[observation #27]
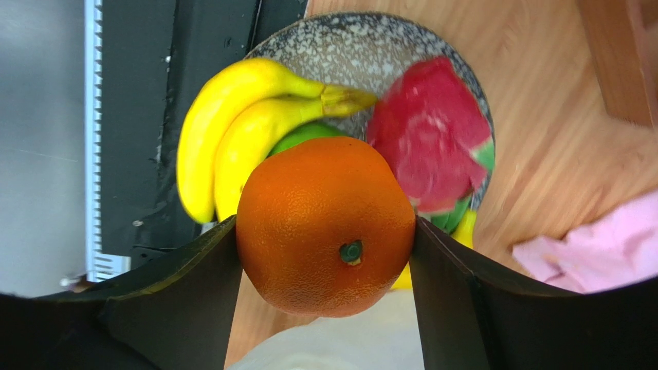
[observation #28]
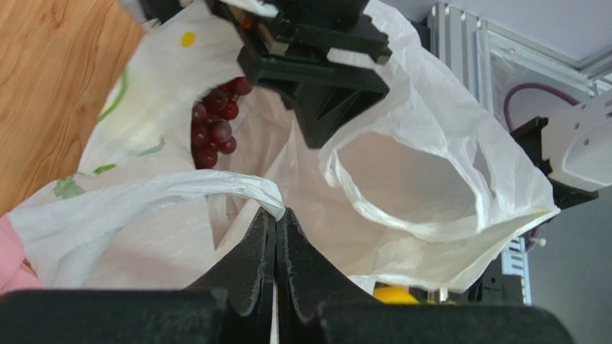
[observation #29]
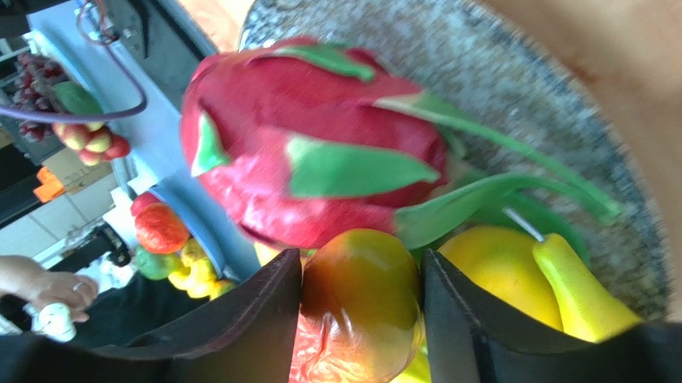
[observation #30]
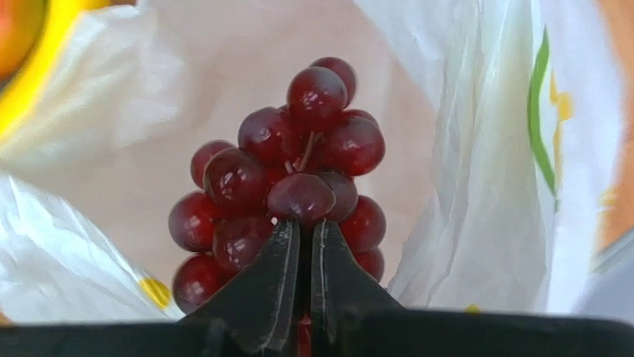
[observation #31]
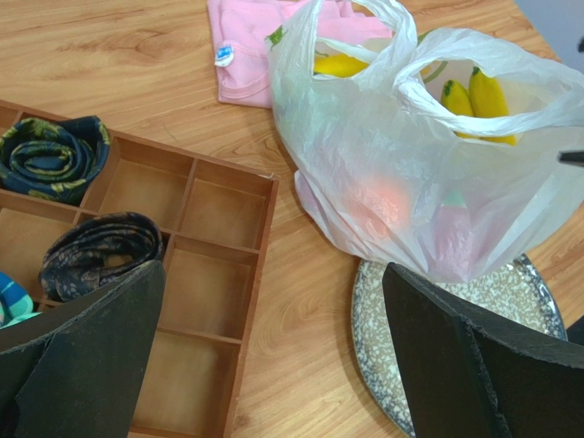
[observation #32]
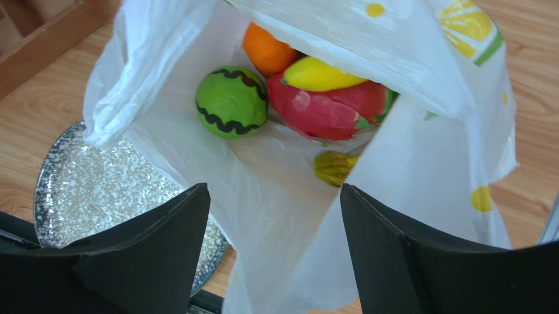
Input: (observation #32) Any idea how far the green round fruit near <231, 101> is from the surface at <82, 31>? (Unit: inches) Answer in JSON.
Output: {"result_in": 10.0}
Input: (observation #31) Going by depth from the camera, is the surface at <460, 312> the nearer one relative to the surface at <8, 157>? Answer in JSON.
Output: {"result": true}
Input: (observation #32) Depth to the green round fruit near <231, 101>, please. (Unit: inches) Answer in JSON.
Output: {"result_in": 11.4}
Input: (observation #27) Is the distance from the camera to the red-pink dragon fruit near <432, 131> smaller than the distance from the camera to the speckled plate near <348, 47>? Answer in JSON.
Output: {"result": true}
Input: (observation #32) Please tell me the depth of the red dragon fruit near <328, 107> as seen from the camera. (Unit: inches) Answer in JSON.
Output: {"result_in": 10.7}
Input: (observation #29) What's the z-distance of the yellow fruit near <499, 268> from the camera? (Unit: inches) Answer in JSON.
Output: {"result_in": 6.2}
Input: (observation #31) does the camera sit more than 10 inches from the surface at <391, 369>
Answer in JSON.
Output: {"result": true}
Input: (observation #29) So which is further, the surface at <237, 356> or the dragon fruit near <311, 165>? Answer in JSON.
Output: {"result": "dragon fruit near <311, 165>"}
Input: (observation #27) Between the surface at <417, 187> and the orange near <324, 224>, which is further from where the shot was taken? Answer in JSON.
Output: {"result": "surface at <417, 187>"}
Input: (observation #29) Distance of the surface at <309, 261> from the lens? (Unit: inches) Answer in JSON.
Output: {"result_in": 5.7}
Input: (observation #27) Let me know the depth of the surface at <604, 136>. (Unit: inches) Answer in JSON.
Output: {"result_in": 13.1}
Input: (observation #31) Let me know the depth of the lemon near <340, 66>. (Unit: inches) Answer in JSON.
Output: {"result_in": 16.9}
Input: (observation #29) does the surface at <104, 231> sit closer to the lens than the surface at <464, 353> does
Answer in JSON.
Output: {"result": false}
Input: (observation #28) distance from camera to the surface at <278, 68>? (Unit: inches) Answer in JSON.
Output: {"result_in": 8.3}
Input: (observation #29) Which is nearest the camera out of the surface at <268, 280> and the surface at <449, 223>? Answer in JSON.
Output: {"result": "surface at <268, 280>"}
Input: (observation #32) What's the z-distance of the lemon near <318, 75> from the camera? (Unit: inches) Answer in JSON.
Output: {"result_in": 9.5}
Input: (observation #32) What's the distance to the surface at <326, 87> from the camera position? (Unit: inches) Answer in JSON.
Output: {"result_in": 9.9}
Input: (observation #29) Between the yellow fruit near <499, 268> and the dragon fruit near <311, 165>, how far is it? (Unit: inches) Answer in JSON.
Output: {"result_in": 3.2}
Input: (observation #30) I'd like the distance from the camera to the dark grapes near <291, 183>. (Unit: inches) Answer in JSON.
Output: {"result_in": 5.7}
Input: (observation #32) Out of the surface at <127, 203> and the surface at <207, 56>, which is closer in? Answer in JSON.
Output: {"result": "surface at <207, 56>"}
